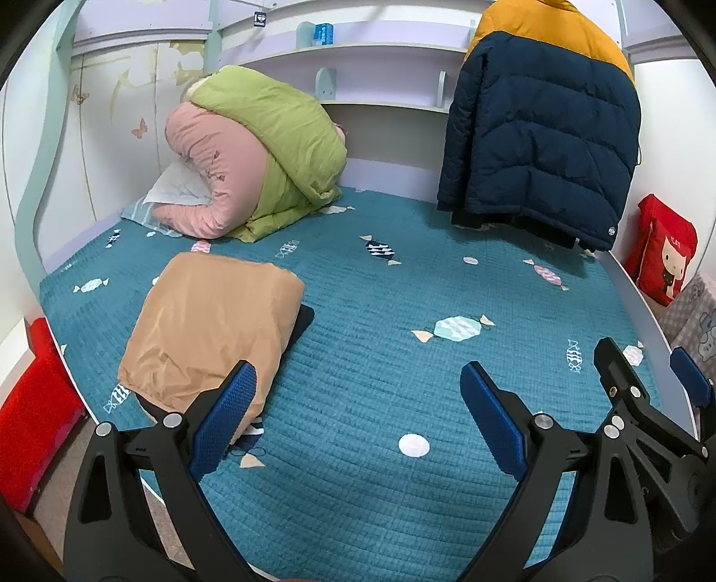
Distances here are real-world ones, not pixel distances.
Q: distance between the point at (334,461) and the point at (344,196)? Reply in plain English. A straight line from the point at (334,461) to the point at (344,196) would be 98 cm long.
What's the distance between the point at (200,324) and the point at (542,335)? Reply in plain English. The Euclidean distance from the point at (200,324) to the point at (542,335) measures 64 cm.
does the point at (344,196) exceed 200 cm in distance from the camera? no
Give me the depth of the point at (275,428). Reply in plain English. In camera coordinates, the point at (275,428) has a depth of 35 cm.
